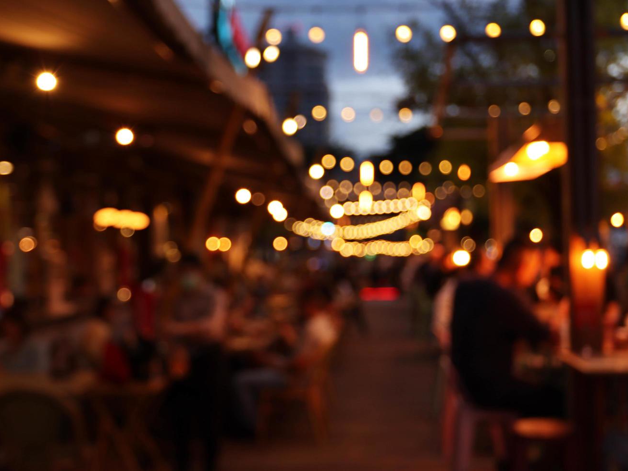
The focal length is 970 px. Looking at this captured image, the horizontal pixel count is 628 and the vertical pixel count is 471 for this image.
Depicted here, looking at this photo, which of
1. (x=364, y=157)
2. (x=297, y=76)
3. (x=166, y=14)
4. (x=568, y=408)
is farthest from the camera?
(x=364, y=157)

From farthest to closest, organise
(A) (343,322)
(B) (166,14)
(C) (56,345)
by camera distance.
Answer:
(A) (343,322) > (C) (56,345) > (B) (166,14)

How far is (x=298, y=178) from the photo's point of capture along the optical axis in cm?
1190

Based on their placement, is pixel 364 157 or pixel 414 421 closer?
pixel 414 421

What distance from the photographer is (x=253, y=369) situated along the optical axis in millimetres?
9886

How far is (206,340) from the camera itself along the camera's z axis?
6.72m

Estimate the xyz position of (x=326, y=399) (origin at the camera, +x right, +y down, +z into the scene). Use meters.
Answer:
(0.14, 1.82, 10.75)

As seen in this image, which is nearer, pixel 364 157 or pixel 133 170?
pixel 133 170

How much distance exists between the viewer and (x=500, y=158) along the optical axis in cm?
915

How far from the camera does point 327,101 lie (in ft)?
63.1

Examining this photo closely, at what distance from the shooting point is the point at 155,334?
750 cm

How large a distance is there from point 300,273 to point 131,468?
793 inches

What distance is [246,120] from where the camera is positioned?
7411 millimetres

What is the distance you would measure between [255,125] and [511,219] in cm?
769

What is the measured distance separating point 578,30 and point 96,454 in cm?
413

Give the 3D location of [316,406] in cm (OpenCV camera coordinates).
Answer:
(2, 149, 841)

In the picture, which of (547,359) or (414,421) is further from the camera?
(414,421)

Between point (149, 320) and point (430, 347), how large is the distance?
22.5 feet

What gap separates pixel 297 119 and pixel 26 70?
30.5ft

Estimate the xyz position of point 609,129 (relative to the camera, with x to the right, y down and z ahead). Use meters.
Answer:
(5.50, -1.99, 17.95)

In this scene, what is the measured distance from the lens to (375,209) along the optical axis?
132 ft

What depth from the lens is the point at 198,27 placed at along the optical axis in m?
5.14

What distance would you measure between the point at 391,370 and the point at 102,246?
5.32m
